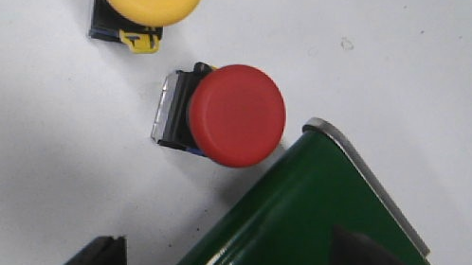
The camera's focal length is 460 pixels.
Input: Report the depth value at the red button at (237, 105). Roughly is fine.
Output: Approximately 17cm
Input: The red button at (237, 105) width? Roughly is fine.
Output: Approximately 4cm
